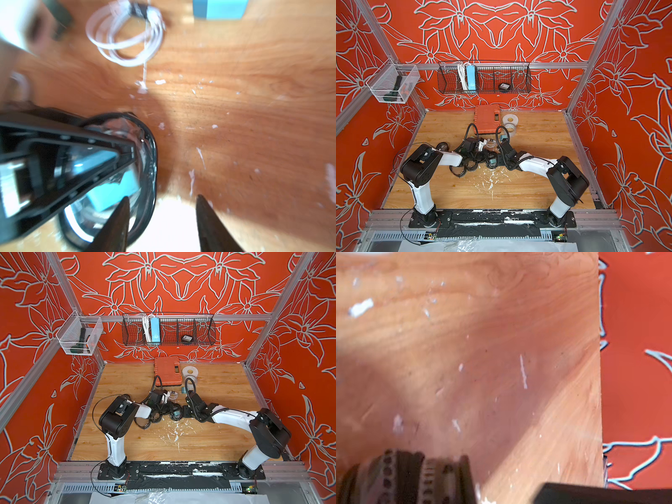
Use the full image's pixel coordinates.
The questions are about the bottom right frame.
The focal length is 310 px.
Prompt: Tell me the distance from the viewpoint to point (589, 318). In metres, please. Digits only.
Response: 0.473

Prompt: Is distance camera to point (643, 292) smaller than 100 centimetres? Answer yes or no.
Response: Yes.

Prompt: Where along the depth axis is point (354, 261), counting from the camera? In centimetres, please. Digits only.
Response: 8.8

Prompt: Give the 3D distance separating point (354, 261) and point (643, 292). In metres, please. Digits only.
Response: 0.628

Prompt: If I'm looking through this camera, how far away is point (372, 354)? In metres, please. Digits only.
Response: 0.097

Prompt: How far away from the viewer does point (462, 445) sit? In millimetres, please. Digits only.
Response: 157

